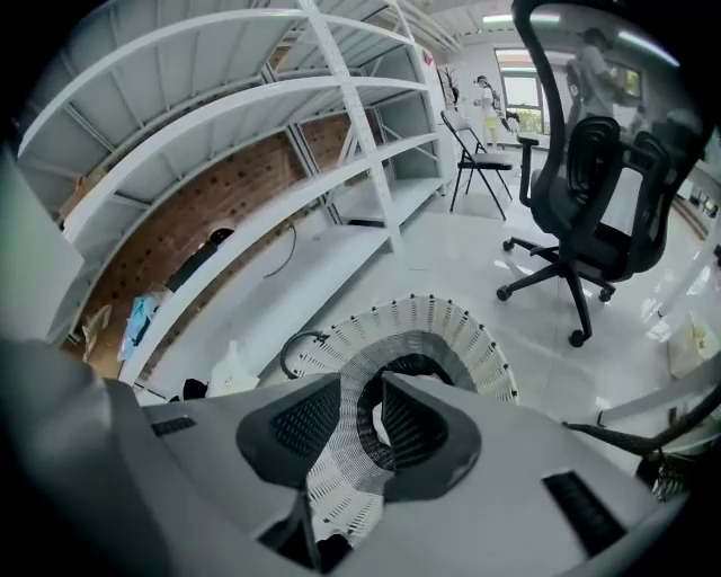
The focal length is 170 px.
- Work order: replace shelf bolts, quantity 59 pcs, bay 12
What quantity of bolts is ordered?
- 59 pcs
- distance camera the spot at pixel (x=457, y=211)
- 1212 millimeters
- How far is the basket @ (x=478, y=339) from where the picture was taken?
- 253 millimeters
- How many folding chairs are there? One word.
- One
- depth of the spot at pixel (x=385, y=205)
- 912 millimeters
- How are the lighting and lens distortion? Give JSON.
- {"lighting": "bright indoor", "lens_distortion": "strong fisheye"}
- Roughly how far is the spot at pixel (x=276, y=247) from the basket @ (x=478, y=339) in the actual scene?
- 1233 millimeters
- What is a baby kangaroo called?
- A joey
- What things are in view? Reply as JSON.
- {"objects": ["metal shelving", "woven basket", "office chair", "folding chair", "gripper", "window", "person"]}
